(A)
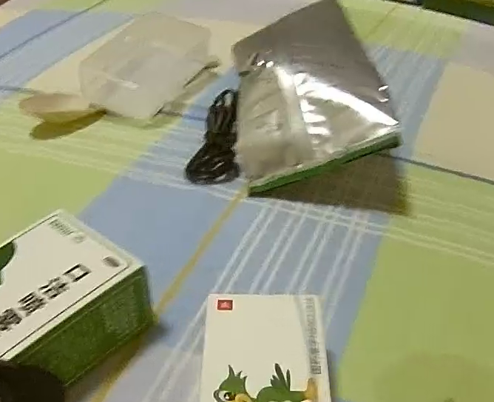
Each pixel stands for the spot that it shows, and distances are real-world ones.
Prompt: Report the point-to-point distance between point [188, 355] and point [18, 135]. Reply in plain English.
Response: Measured in 3D, the distance from point [188, 355] to point [18, 135] is 224 millimetres.

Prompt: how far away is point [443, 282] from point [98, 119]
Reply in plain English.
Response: Point [443, 282] lies at a distance from point [98, 119] of about 243 millimetres.

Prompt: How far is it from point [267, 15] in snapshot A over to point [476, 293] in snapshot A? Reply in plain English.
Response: The straight-line distance between point [267, 15] in snapshot A and point [476, 293] in snapshot A is 371 millimetres.

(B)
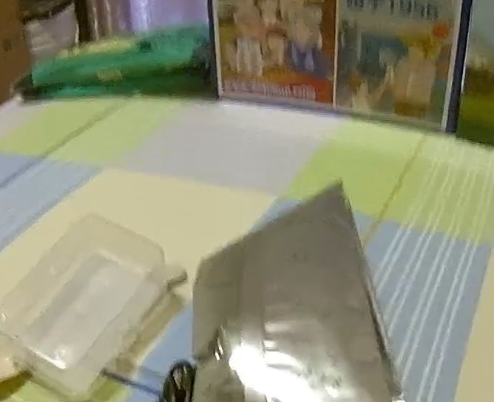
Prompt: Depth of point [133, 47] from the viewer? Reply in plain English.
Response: The camera's distance to point [133, 47] comes out to 541 millimetres.

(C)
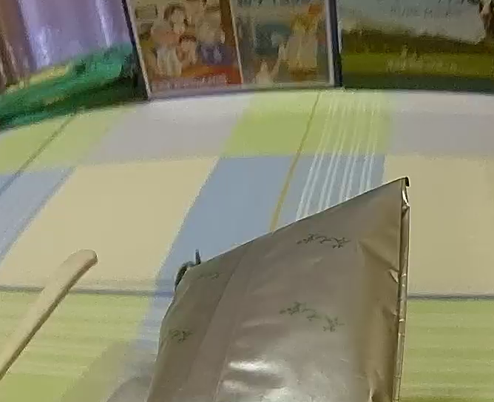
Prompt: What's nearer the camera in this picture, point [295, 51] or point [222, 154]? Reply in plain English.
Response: From the camera's viewpoint, the closer of point [295, 51] and point [222, 154] is point [222, 154].

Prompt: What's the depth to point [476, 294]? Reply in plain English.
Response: The camera's distance to point [476, 294] comes out to 321 millimetres.

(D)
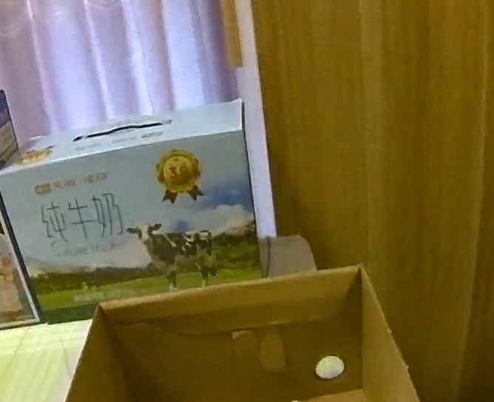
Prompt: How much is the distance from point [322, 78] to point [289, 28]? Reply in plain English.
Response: Point [322, 78] and point [289, 28] sit about 76 millimetres from each other.

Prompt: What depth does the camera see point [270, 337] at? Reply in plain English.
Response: Point [270, 337] is at a depth of 442 millimetres.

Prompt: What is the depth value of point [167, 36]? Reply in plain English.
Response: The camera sees point [167, 36] at a depth of 1430 millimetres.

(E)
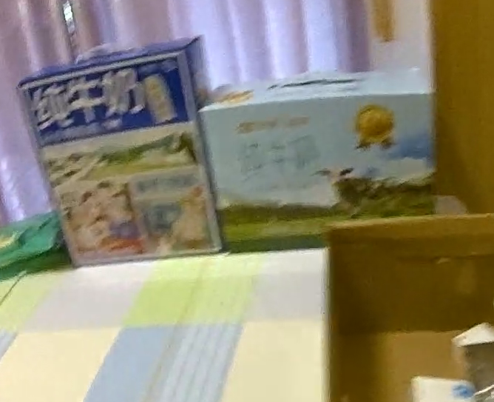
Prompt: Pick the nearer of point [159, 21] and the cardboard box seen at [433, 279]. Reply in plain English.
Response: Of point [159, 21] and the cardboard box seen at [433, 279], nearest the camera position is the cardboard box seen at [433, 279].

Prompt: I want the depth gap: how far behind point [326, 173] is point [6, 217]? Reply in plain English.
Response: Relative to point [326, 173], point [6, 217] is further back by 1142 millimetres.

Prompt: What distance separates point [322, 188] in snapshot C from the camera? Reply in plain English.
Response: In camera coordinates, point [322, 188] in snapshot C has a depth of 440 millimetres.

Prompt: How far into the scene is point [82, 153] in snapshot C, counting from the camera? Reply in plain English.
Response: Along the camera's viewing axis, point [82, 153] in snapshot C is 560 millimetres out.

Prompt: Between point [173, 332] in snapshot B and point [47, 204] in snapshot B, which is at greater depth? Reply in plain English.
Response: For point [173, 332] in snapshot B versus point [47, 204] in snapshot B, the deeper object is point [47, 204] in snapshot B.

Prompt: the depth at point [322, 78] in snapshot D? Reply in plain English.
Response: From the lens, point [322, 78] in snapshot D is about 694 millimetres away.

